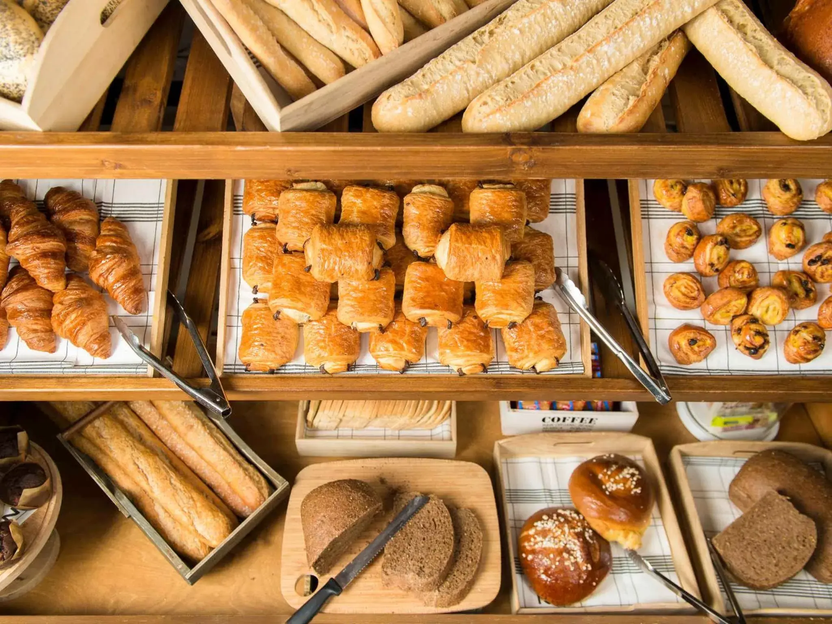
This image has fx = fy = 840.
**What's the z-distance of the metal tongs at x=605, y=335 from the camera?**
about 99.9 centimetres

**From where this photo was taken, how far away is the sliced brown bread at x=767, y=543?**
about 115.2 centimetres

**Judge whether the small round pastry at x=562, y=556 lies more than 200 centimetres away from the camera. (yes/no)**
no

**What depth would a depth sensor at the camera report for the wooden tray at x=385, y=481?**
about 124.3 centimetres

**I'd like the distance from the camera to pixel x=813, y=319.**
about 104.4 centimetres

